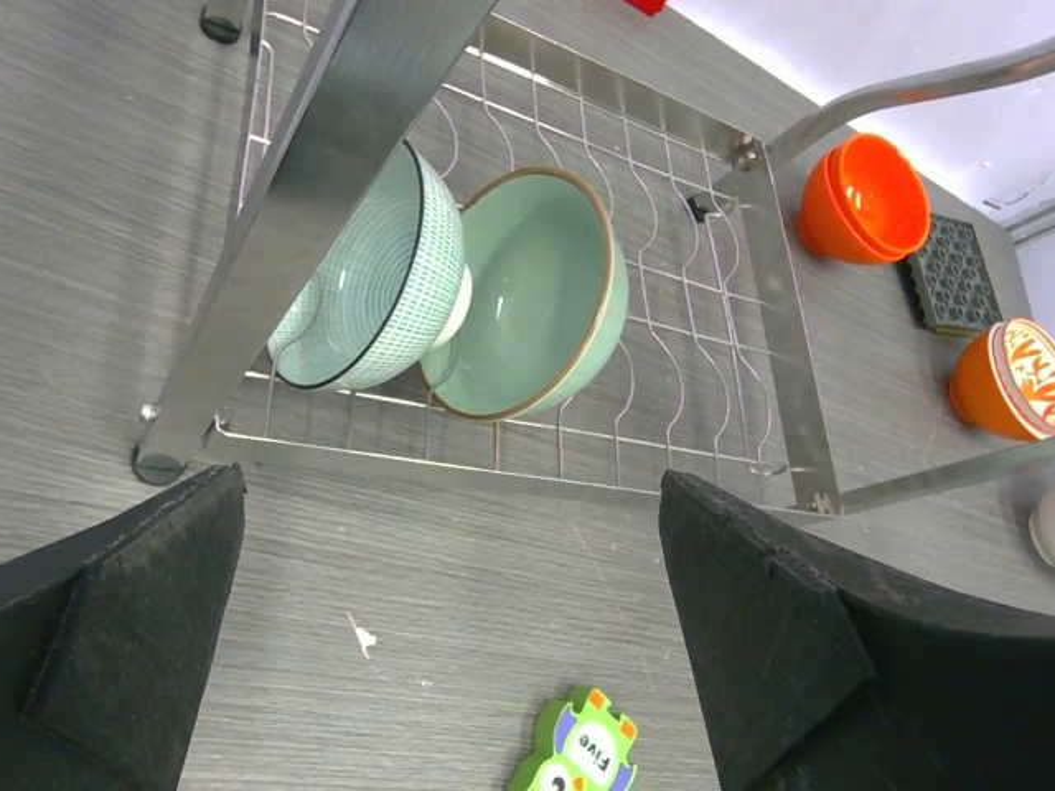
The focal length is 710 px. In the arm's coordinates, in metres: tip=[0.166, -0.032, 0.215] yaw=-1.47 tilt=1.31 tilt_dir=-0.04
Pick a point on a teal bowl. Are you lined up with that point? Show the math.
Teal bowl: at (526, 353)
Where the gripper would land if it went straight down: (227, 599)
Error right in the picture ≈ 0.099 m
Error up in the picture ≈ 0.106 m
Picture right, in the arm's axes = (cos(yaw), sin(yaw)) = (cos(-1.47), sin(-1.47)) = (0.101, -0.995)
Picture up, in the arm's axes = (-sin(yaw), cos(yaw)) = (0.995, 0.101)
Move = error right × picture right + error up × picture up = 0.099 × (0.101, -0.995) + 0.106 × (0.995, 0.101) = (0.115, -0.088) m
New position = tip + move = (0.166, -0.032) + (0.115, -0.088) = (0.281, -0.120) m
Distance to move = √(0.115² + (-0.088)²) = 0.145 m
Lined up (within 0.02 m)? 0.145 ≥ 0.02, so no
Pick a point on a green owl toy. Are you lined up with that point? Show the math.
Green owl toy: at (586, 737)
Where the gripper would land if it went straight down: (227, 599)
Error right in the picture ≈ 0.180 m
Error up in the picture ≈ -0.057 m
Picture right, in the arm's axes = (cos(yaw), sin(yaw)) = (cos(-1.47), sin(-1.47)) = (0.101, -0.995)
Picture up, in the arm's axes = (-sin(yaw), cos(yaw)) = (0.995, 0.101)
Move = error right × picture right + error up × picture up = 0.180 × (0.101, -0.995) + (-0.057) × (0.995, 0.101) = (-0.039, -0.185) m
New position = tip + move = (0.166, -0.032) + (-0.039, -0.185) = (0.127, -0.217) m
Distance to move = √((-0.039)² + (-0.185)²) = 0.189 m
Lined up (within 0.02 m)? 0.189 ≥ 0.02, so no
